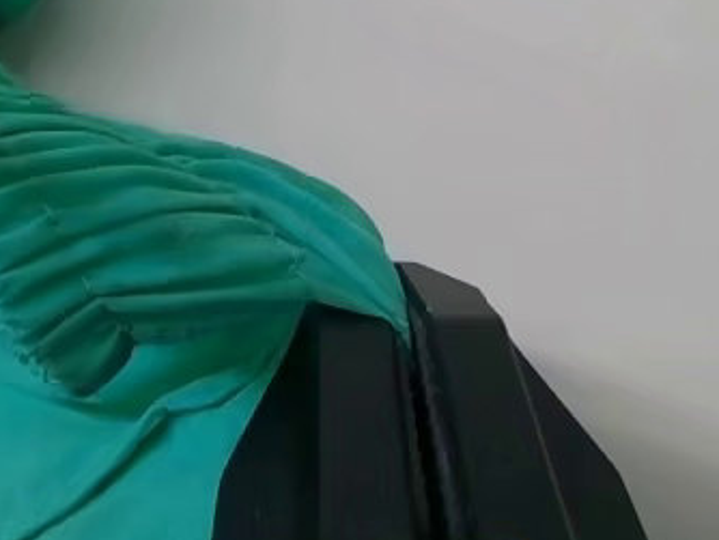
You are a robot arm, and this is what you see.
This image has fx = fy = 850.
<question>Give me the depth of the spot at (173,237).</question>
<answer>3.1 in</answer>
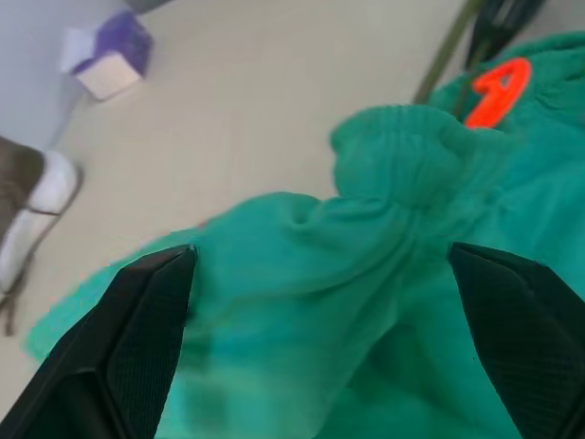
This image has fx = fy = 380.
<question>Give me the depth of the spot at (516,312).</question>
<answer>2.9 in</answer>
